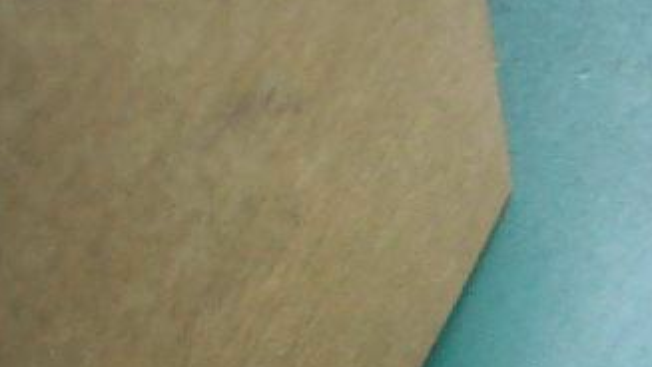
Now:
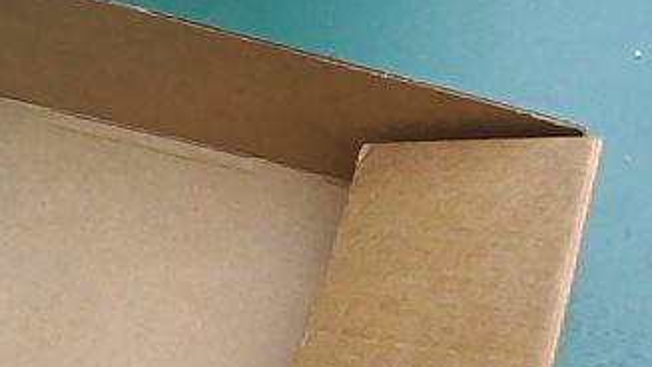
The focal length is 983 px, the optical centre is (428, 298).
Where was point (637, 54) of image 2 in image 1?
out of view
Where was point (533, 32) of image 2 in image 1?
out of view
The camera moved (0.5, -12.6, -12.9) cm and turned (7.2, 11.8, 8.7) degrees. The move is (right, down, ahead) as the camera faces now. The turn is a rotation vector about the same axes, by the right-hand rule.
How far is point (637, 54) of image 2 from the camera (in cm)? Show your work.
In image 1: out of view, so can't triangulate
Depth ≈ 44.1 cm
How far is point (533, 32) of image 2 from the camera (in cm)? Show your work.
In image 1: out of view, so can't triangulate
Depth ≈ 44.4 cm
